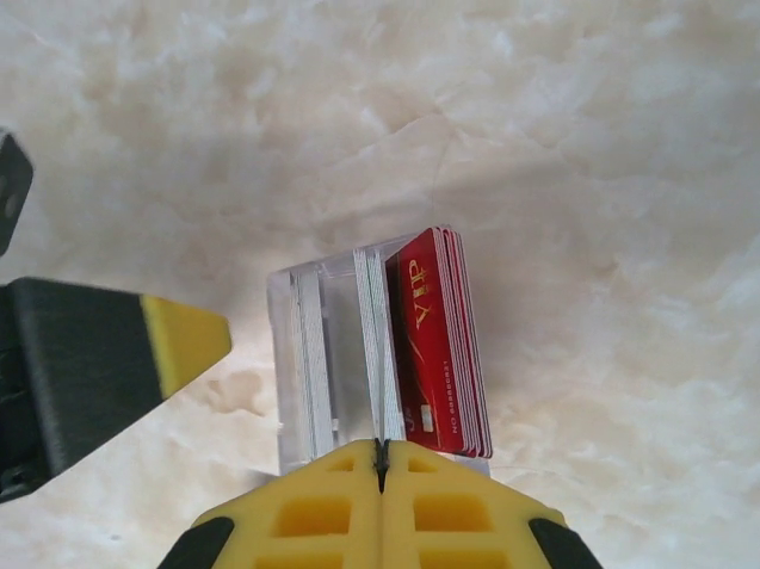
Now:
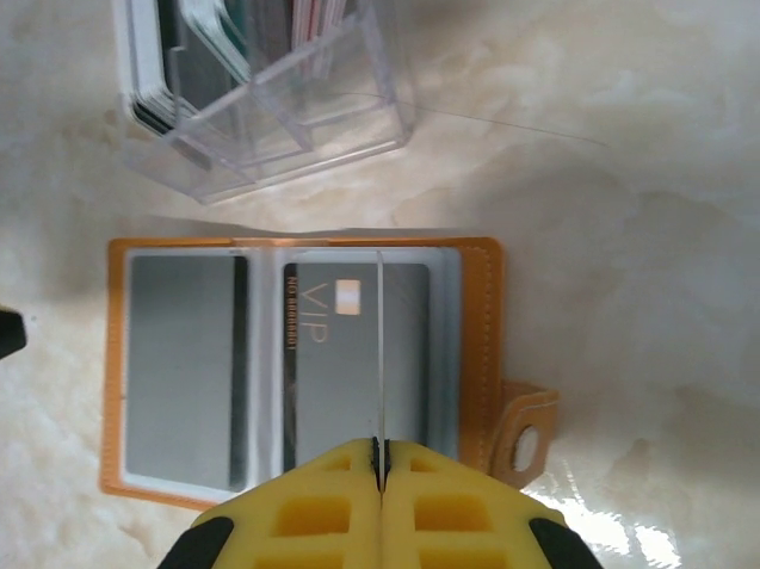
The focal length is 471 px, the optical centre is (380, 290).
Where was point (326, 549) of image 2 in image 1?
on the gripper
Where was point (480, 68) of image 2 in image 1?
[507, 421]
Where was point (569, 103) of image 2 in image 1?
[561, 454]
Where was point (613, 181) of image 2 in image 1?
[589, 505]
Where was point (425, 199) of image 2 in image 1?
hidden
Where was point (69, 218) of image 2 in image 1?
[164, 456]
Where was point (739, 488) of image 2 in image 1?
out of view
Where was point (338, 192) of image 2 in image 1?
hidden
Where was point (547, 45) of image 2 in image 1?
[547, 417]
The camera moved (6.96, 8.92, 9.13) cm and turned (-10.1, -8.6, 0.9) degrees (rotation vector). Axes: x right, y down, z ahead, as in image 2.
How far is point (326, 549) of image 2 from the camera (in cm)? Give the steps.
Match in image 1: it moves with the camera, so can't triangulate
Estimated depth ≈ 5.8 cm
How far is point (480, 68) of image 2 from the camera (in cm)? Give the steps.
Match in image 1: (507, 421)
Lens distortion: small
Without the rotation = (507, 421) rotated by (10.1, 8.6, -0.9) degrees = (583, 337)
Parallax in y = 337 - 68 = 269 px
Pixels from centre = 337 - 290 = 47 px
Depth = (focal length * move down - pixels from centre * move ahead) / parallax = (471 * 8.92 - 47 * 9.13) / 269 = (4201.32 - 429.11) / 269 = 3772.21 / 269 = 14.0 cm
